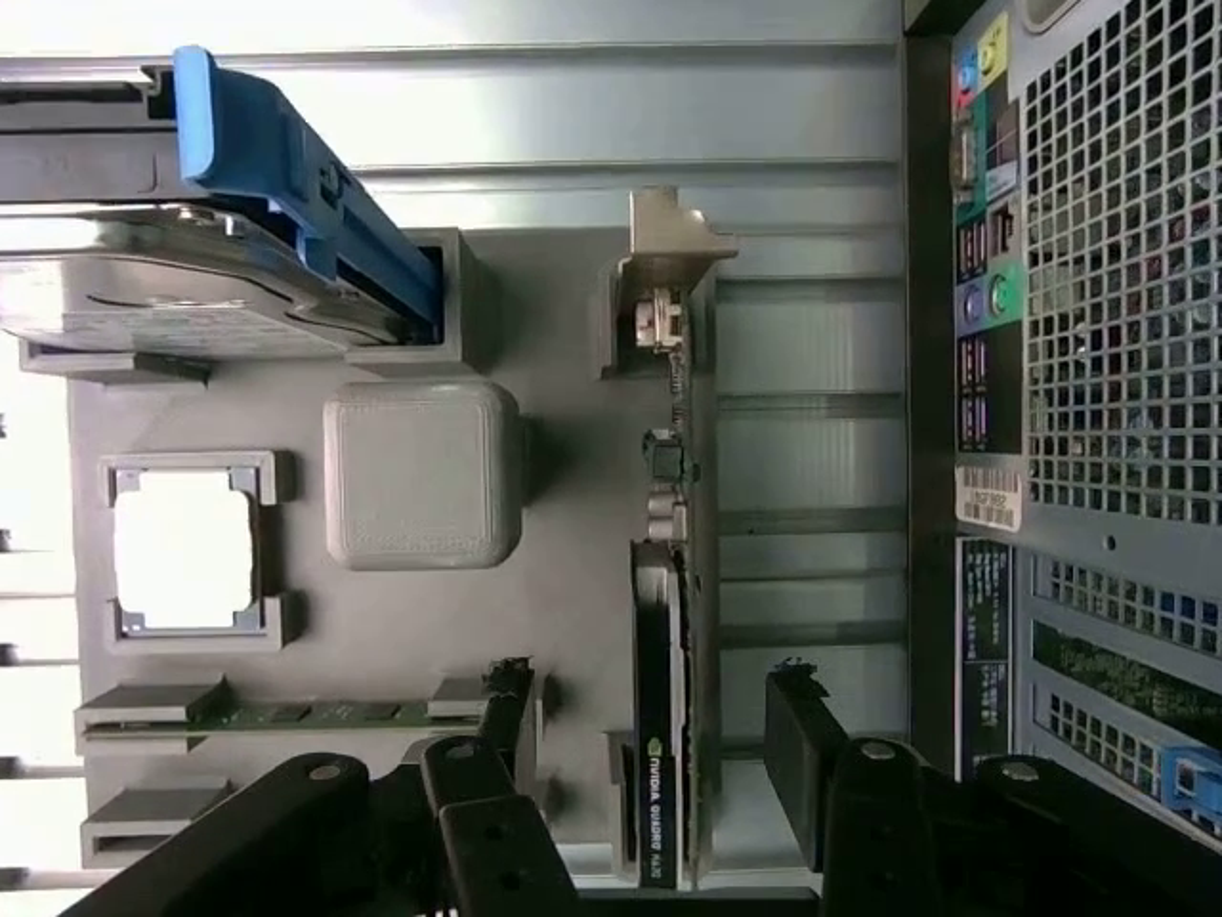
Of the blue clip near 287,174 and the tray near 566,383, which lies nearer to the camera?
the blue clip
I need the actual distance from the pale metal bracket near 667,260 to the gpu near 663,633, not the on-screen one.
8.8 cm
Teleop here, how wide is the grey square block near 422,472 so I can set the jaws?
3.0 cm
